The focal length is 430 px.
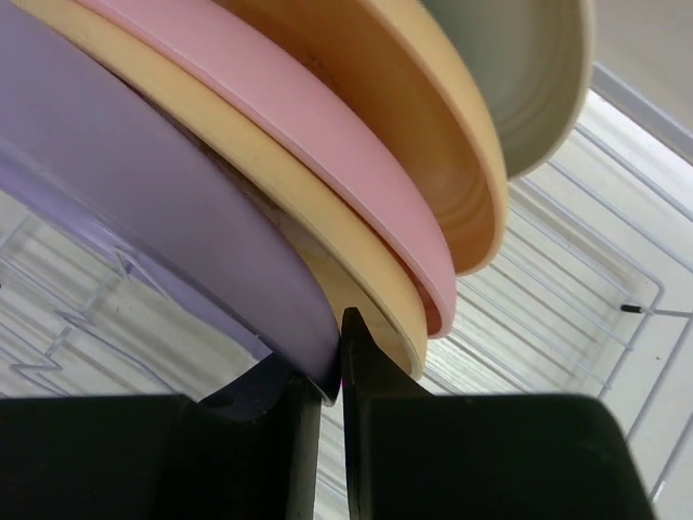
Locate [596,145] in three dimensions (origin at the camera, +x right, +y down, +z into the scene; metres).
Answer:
(0.185, -0.088, 0.316)

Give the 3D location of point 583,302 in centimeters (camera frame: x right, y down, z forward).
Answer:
(16.8, 2.8, 30.5)

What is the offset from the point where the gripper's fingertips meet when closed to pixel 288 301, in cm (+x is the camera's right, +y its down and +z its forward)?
(-0.7, -1.1, -5.9)

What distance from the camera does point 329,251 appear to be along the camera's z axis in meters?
0.093

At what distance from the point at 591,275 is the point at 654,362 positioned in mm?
78

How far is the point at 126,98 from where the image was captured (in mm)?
72

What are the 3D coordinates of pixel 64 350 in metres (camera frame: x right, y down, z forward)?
(-0.178, 0.055, 0.265)

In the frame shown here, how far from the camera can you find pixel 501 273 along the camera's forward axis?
30.0cm

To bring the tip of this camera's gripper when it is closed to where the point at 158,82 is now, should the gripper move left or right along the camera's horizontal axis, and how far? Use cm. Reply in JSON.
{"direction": "left", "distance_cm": 2.9}

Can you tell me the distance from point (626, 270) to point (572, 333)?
0.209 feet

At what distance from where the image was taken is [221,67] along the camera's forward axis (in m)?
0.081

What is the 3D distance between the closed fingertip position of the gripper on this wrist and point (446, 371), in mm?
167

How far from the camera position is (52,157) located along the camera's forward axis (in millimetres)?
65

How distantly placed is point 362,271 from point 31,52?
7.0 cm

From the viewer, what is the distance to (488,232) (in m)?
0.143

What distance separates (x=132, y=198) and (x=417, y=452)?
62 millimetres

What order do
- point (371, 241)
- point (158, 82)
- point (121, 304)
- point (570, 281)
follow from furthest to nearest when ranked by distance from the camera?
point (570, 281) > point (121, 304) > point (371, 241) > point (158, 82)

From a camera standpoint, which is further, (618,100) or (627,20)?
(618,100)

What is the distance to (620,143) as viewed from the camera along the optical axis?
0.319 meters

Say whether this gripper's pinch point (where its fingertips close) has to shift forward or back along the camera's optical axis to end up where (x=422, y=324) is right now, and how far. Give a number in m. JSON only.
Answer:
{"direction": "back", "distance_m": 0.033}

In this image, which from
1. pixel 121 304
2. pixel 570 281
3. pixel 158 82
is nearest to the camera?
pixel 158 82

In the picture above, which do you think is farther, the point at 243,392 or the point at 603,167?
the point at 603,167

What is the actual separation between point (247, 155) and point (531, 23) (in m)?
0.115

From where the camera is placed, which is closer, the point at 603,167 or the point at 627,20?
the point at 627,20

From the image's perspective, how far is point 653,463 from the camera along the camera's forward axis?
29.9cm

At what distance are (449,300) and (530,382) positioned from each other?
21.1 cm

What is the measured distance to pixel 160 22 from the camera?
7.8 cm
